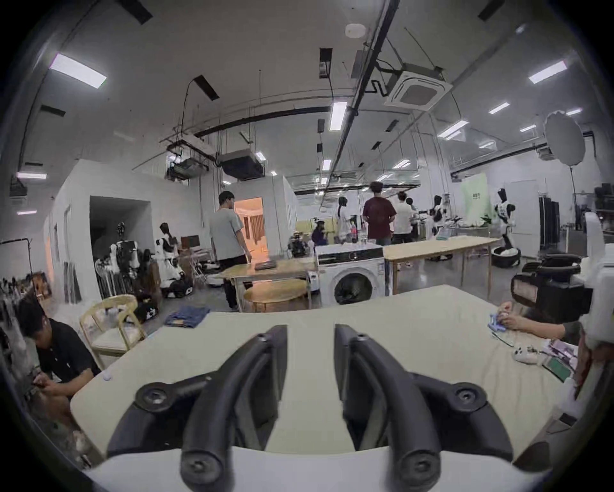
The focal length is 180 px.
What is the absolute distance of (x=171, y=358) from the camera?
56.6 centimetres

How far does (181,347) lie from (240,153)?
17.430 feet

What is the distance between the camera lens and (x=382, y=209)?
102.73 inches

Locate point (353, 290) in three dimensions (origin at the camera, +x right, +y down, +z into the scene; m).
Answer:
(0.427, 0.404, 1.621)

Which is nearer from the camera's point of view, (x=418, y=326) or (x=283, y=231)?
(x=418, y=326)

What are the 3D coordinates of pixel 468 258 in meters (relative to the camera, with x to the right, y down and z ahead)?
(3.809, 0.292, 3.205)

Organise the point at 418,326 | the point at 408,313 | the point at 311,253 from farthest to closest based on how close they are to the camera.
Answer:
the point at 311,253 → the point at 408,313 → the point at 418,326

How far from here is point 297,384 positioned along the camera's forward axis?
49.2 centimetres

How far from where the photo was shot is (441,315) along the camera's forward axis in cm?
73.3

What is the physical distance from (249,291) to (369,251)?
53.24 inches

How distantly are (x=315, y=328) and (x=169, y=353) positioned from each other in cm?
75.1

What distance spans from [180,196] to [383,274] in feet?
19.954

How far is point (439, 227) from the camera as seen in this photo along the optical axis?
361.0 cm

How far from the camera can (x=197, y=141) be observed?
3.216 m

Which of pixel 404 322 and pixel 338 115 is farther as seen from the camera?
pixel 338 115

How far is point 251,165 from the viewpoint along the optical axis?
17.007 ft

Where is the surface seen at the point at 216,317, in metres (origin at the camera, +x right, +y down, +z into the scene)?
(-0.585, 0.461, 1.031)

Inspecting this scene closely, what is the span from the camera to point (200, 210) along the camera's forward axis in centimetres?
558.1

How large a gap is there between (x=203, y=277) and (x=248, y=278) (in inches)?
126.38

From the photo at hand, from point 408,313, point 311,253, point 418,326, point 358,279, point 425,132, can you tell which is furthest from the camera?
point 425,132

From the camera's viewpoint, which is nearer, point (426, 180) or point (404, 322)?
point (404, 322)

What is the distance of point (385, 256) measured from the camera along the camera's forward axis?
157.1 centimetres

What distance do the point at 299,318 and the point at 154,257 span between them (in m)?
3.571
